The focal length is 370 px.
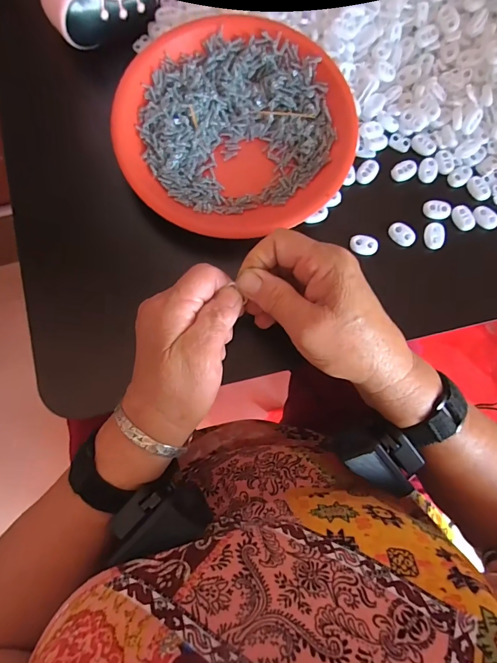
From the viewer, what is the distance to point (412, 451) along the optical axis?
0.253 m

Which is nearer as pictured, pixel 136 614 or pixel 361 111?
pixel 136 614

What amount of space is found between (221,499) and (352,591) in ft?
0.384

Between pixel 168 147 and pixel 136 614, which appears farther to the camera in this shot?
pixel 168 147

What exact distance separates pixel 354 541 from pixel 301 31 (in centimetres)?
39.3

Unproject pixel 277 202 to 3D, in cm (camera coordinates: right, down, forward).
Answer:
(2.5, -10.8, 31.6)

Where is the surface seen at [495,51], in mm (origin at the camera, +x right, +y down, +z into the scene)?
(206, -234, 312)

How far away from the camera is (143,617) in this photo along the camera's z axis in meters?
0.179

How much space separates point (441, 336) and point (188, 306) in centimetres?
52.8

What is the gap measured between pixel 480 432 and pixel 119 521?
247mm

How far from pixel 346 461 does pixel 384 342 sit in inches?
3.28

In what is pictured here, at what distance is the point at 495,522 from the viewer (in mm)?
267

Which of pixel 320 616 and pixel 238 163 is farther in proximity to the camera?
pixel 238 163

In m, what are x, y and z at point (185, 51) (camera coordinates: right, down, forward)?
(-0.054, -0.240, 0.320)

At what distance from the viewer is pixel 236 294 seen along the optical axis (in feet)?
0.820

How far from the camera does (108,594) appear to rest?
19.4cm

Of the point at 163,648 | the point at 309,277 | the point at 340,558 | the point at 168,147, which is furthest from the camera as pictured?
the point at 168,147

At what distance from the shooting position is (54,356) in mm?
301

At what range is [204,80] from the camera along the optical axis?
1.048 feet

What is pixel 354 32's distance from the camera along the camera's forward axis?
0.322 metres

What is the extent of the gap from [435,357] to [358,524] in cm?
47.7

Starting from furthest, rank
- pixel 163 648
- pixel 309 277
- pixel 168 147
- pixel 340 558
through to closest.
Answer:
pixel 168 147, pixel 309 277, pixel 340 558, pixel 163 648

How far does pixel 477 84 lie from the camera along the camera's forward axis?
0.330 metres
